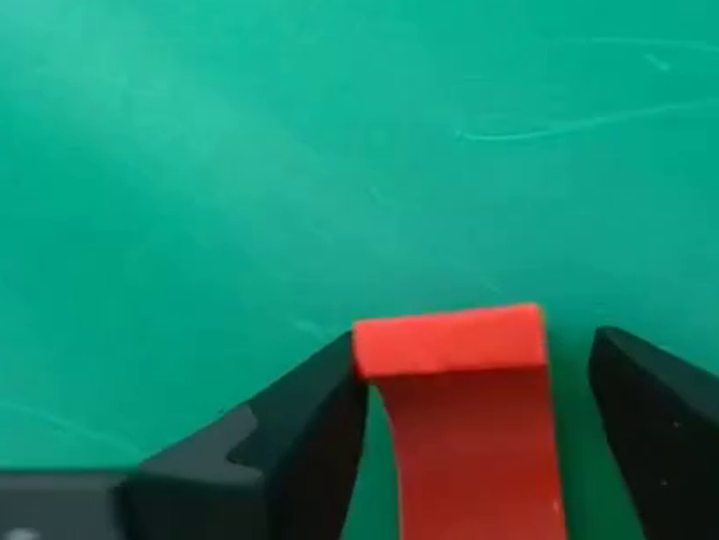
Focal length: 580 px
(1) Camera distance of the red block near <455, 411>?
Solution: The red block near <455, 411> sits about 0.094 m away.
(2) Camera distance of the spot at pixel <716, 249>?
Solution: The spot at pixel <716, 249> sits about 0.093 m away.
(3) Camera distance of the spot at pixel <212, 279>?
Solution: The spot at pixel <212, 279> sits about 0.123 m away.
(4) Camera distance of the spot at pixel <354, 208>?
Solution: The spot at pixel <354, 208> sits about 0.115 m away.
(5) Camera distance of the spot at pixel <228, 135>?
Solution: The spot at pixel <228, 135> sits about 0.126 m away.
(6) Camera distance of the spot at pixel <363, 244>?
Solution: The spot at pixel <363, 244> sits about 0.113 m away.
